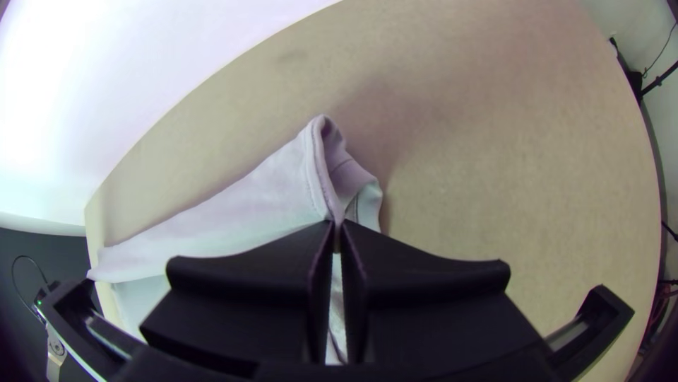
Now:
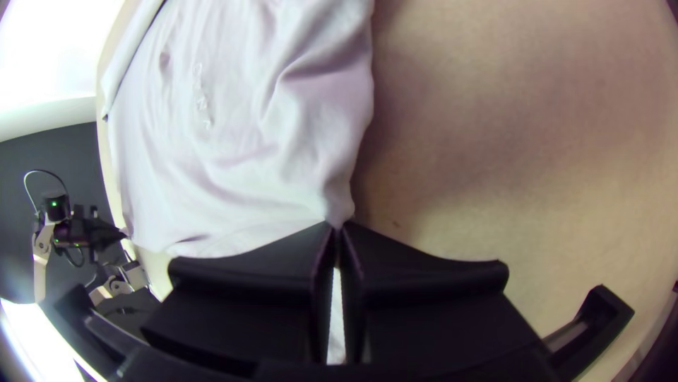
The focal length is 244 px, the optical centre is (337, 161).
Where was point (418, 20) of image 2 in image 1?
out of view
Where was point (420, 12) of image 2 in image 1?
out of view
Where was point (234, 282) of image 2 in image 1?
on the gripper
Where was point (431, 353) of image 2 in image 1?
on the gripper
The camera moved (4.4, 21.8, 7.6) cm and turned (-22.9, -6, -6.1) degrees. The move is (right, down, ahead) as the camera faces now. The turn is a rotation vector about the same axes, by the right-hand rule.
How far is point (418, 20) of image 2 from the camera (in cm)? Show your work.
In image 1: out of view, so can't triangulate
Depth ≈ 9.4 cm
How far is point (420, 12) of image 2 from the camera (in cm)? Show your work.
In image 1: out of view, so can't triangulate
Depth ≈ 9.3 cm
